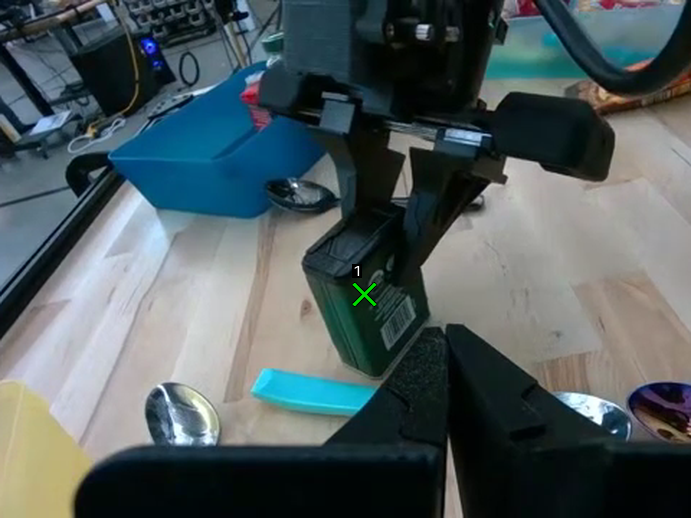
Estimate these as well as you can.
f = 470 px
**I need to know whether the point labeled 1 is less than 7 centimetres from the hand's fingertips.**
no

